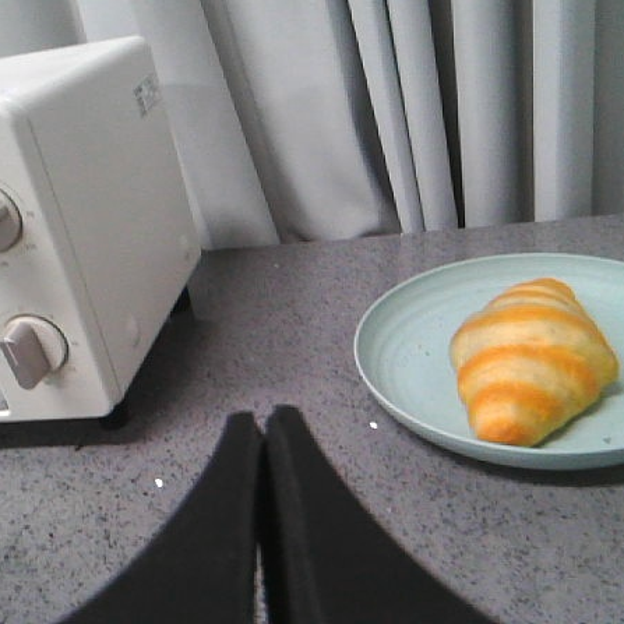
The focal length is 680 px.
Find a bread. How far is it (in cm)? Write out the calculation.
Pixel: (533, 362)
Endpoints: (467, 405), (590, 318)
Apparent size = sqrt((590 - 467)^2 + (405 - 318)^2) = 151 px
Physical size: about 7.9 cm
Distance = focal length * physical size / apparent size = 680 * 7.9 / 151 = 35.6 cm
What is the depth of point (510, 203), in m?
0.607
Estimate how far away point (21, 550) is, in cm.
34.9
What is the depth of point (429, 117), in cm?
57.5
